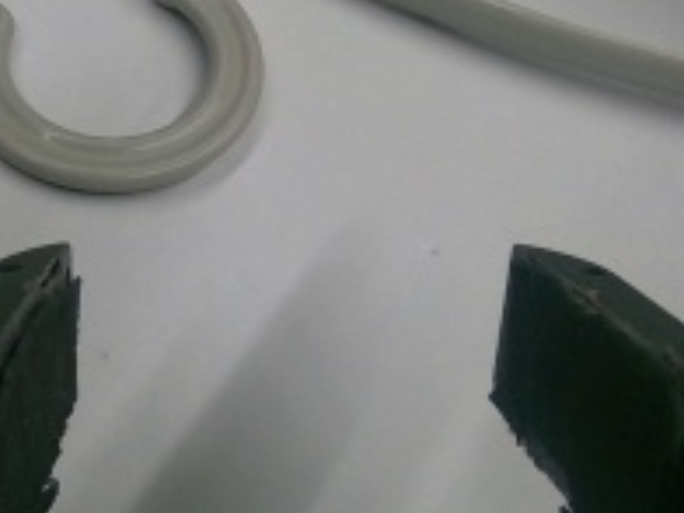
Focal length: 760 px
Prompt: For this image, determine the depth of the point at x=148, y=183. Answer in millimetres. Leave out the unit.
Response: 150

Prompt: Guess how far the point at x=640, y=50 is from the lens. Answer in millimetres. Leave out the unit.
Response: 208

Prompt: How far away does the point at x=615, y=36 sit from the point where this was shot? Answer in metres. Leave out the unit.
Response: 0.209

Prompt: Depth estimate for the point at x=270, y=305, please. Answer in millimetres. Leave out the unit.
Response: 148

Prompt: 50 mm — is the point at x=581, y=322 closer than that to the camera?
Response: nope

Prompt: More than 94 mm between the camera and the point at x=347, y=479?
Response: yep

